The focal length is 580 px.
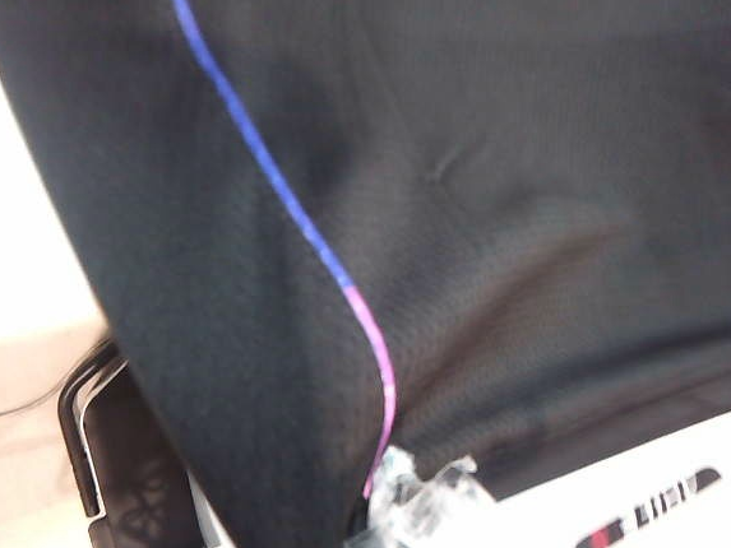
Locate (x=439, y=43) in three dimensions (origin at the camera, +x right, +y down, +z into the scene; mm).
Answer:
(27, -84, 213)

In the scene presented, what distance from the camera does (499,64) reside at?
223mm

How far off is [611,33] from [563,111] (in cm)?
4.7

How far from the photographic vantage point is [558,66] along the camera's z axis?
0.235 metres

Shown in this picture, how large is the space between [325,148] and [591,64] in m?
0.130

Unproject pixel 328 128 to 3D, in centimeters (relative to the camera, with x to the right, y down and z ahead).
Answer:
(-1.2, -4.7, 18.9)

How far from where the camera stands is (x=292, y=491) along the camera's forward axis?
0.149 meters

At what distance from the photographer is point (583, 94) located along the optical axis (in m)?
0.239

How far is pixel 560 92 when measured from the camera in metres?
0.235

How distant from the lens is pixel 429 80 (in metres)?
0.210

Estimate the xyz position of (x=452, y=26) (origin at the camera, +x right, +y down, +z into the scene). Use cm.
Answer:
(3.2, -9.1, 21.5)

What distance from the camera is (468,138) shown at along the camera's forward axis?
0.213m

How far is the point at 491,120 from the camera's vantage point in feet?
0.717

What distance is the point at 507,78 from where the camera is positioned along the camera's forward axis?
0.224 meters
